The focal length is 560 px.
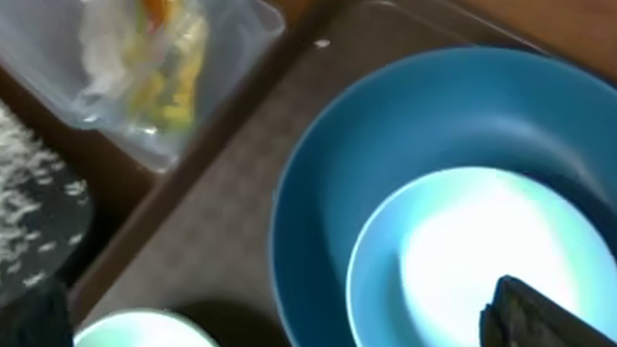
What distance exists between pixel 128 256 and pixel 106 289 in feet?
0.080

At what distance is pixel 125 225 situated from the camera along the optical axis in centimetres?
35.0

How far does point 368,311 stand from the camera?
28.4 cm

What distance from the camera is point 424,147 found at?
0.327 meters

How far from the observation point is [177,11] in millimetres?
350

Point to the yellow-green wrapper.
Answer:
(156, 47)

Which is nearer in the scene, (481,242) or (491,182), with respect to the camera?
(491,182)

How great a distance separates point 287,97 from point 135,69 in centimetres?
10.1

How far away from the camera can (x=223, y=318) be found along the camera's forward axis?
1.097 feet

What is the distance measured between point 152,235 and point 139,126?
7.1 cm

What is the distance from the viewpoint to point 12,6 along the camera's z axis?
439 mm

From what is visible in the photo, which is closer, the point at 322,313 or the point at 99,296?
the point at 322,313

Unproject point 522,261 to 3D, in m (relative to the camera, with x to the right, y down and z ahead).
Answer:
(0.108, 0.044, 0.298)

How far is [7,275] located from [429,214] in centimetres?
27.8

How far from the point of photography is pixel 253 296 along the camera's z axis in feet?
1.100

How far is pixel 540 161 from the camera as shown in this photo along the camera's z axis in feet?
1.024

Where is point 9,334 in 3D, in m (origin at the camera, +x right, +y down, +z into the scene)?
(-0.039, 0.021, 0.073)

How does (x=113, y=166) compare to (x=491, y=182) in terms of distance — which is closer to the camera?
(x=491, y=182)
